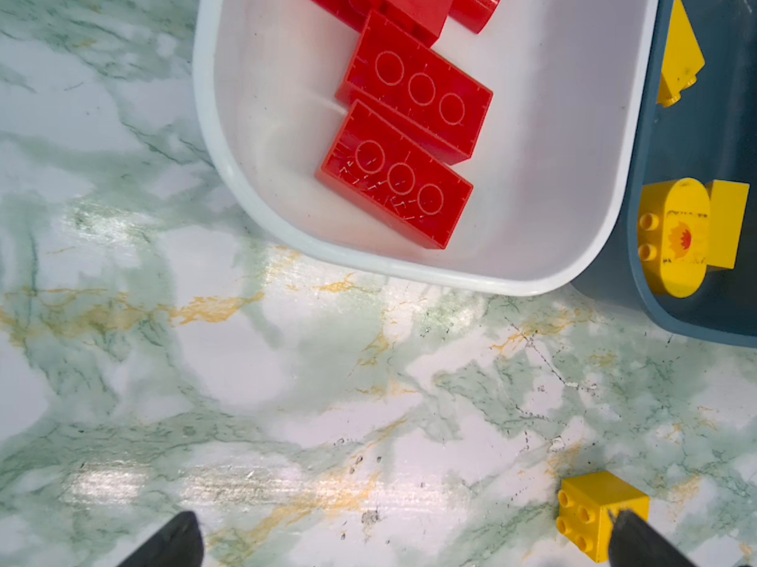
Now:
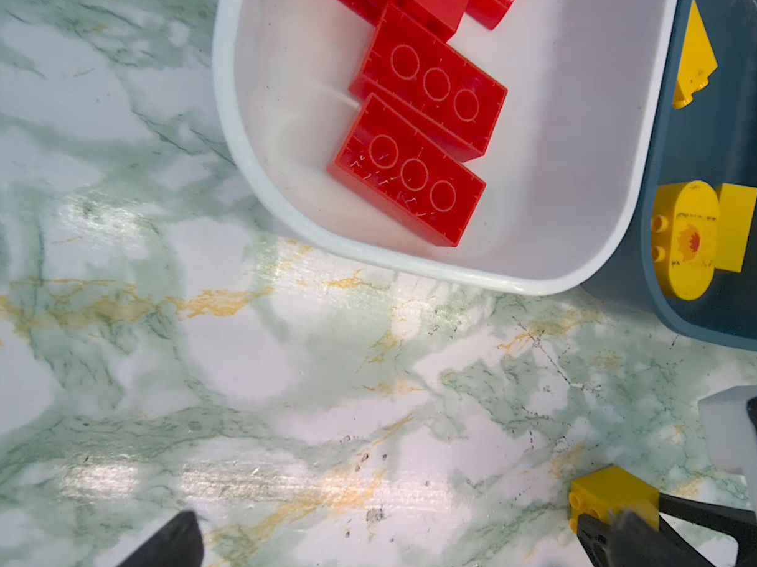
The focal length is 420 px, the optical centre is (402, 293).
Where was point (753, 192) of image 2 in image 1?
[745, 188]
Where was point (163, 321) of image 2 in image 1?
[155, 328]
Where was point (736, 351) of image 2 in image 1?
[731, 348]
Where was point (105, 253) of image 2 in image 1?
[97, 263]
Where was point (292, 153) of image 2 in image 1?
[281, 160]
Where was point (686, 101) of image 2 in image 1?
[674, 99]
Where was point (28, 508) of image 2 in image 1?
[26, 515]
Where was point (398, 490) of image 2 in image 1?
[393, 491]
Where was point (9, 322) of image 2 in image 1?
[4, 332]
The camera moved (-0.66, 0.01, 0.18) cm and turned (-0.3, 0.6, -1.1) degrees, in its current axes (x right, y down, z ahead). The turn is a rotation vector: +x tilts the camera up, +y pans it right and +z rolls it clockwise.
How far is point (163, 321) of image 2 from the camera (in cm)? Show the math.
Same point in image 1: (155, 328)
Lens distortion: small
Without the rotation = (155, 328) rotated by (0.3, -0.6, 1.1) degrees = (149, 321)
Shift in x = 149 - 163 = -14 px
Pixels from centre = 149 - 402 = -253 px
Depth = (focal length * move right - pixels from centre * move ahead) / shift = (420 * (-0.66) - (-253) * 0.18) / (-14) = (-277.2 - (-45.54)) / (-14) = -231.66 / (-14) = 16.5 cm
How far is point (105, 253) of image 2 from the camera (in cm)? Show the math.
Same point in image 1: (97, 263)
Lens distortion: small
Without the rotation = (97, 263) rotated by (0.3, -0.6, 1.1) degrees = (91, 255)
Shift in x = 91 - 105 = -14 px
Pixels from centre = 91 - 402 = -311 px
Depth = (focal length * move right - pixels from centre * move ahead) / shift = (420 * (-0.66) - (-311) * 0.18) / (-14) = (-277.2 - (-55.98)) / (-14) = -221.22 / (-14) = 15.8 cm
